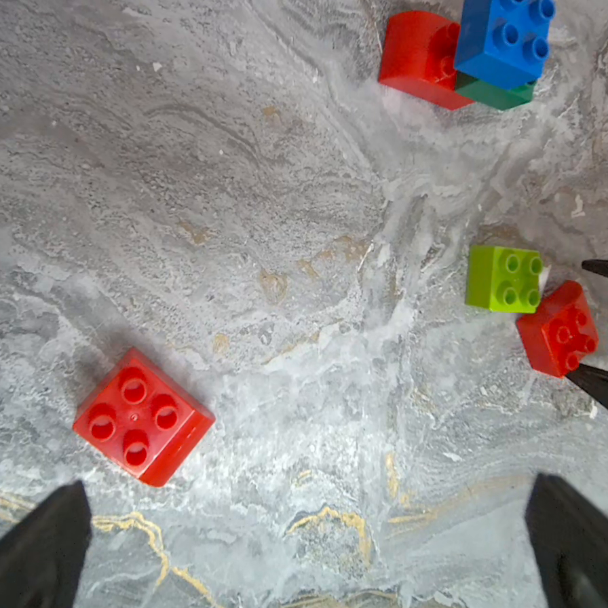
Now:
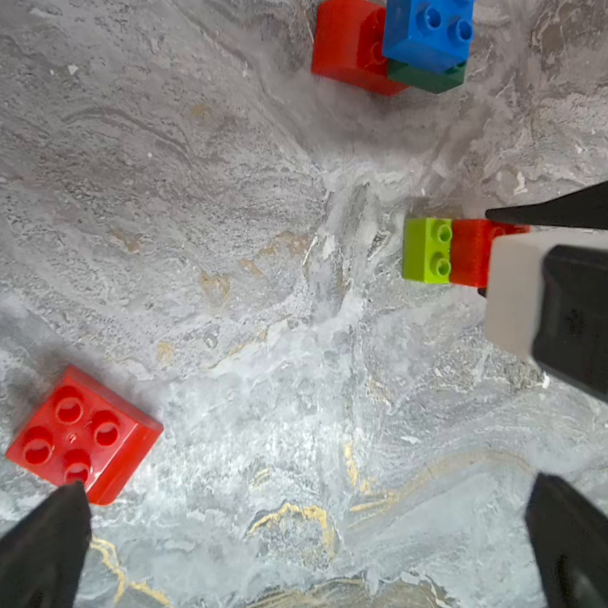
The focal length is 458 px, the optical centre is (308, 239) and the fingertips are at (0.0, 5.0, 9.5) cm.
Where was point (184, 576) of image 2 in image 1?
[224, 568]
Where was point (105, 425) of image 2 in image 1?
[165, 408]
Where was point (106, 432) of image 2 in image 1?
[165, 415]
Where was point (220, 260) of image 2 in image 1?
[279, 259]
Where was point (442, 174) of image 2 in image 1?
[499, 191]
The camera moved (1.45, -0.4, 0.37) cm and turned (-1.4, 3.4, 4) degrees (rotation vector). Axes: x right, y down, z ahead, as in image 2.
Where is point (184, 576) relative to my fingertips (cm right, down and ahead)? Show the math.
Match in image 1: (224, 568)
Lens distortion: small
With the camera's turn undone = (224, 568) rotated by (1.4, -3.4, -4) degrees = (220, 561)
Parallax in x = 220 - 184 = 36 px
Pixels from centre = 220 - 308 = -88 px
Depth = (focal length * move right - pixels from centre * move ahead) / parallax = (458 * 1.45 - (-88) * 0.37) / 36 = (664.1 - (-32.56)) / 36 = 696.66 / 36 = 19.4 cm
Right of the camera: about -5.2 cm
Down from the camera: about 13.4 cm
Offset = (right, down, depth) - fingertips = (-5.2, 13.4, 19.4) - (0.0, 5.0, 9.5) = (-5.2, 8.4, 9.9) cm
Between the fingers? no
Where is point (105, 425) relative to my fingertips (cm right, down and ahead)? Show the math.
Match in image 1: (165, 408)
Lens distortion: small
With the camera's turn undone = (165, 408) rotated by (1.4, -3.4, -4) degrees = (148, 409)
Parallax in x = 148 - 105 = 43 px
Pixels from centre = 148 - 308 = -160 px
Depth = (focal length * move right - pixels from centre * move ahead) / parallax = (458 * 1.45 - (-160) * 0.37) / 43 = (664.1 - (-59.2)) / 43 = 723.3 / 43 = 16.8 cm
Right of the camera: about -7.5 cm
Down from the camera: about 6.4 cm
Offset = (right, down, depth) - fingertips = (-7.5, 6.4, 16.8) - (0.0, 5.0, 9.5) = (-7.5, 1.4, 7.3) cm
Between the fingers? no
